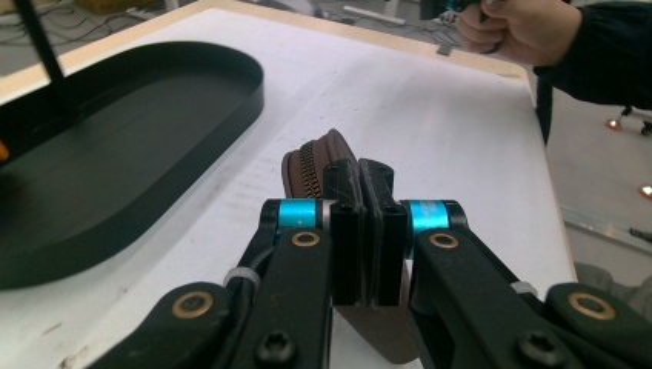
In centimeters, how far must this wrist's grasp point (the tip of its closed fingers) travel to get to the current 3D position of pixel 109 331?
15.5

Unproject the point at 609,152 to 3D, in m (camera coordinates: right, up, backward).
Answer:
(1.287, 0.143, -1.502)

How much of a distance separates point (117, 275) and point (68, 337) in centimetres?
3.7

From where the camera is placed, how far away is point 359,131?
12.97 inches

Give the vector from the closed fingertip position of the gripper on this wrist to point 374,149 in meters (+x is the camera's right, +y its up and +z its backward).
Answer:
(0.035, 0.039, -0.197)

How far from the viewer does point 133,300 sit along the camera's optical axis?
0.614 ft

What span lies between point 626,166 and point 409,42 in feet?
4.87

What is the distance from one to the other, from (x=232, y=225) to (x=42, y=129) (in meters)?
0.20

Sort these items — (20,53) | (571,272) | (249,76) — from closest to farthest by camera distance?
(571,272), (249,76), (20,53)

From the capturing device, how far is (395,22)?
8.194 ft

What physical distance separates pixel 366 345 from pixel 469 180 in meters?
0.18

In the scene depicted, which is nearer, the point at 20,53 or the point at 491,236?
the point at 491,236

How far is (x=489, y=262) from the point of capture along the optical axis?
6.5 cm

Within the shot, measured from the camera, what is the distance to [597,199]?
125.7 cm

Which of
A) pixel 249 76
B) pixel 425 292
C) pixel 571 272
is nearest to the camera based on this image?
pixel 425 292

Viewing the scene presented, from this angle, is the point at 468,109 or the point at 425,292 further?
the point at 468,109

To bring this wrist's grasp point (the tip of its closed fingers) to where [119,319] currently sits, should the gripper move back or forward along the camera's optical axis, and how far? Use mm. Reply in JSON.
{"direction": "forward", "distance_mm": 66}

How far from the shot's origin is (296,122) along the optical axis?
13.03 inches

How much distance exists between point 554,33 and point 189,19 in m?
0.48

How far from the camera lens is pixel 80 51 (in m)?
0.41

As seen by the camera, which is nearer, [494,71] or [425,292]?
[425,292]

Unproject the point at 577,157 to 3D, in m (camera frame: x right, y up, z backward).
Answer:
(1.101, 0.118, -1.451)

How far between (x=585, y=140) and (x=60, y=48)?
2.67 metres

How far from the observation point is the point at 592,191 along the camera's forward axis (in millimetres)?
1285

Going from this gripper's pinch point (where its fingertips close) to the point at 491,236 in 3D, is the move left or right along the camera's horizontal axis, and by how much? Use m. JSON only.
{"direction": "right", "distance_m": 0.114}

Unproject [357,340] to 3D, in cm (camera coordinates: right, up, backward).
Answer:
(1.7, -8.6, -18.3)

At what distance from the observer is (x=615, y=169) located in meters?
1.41
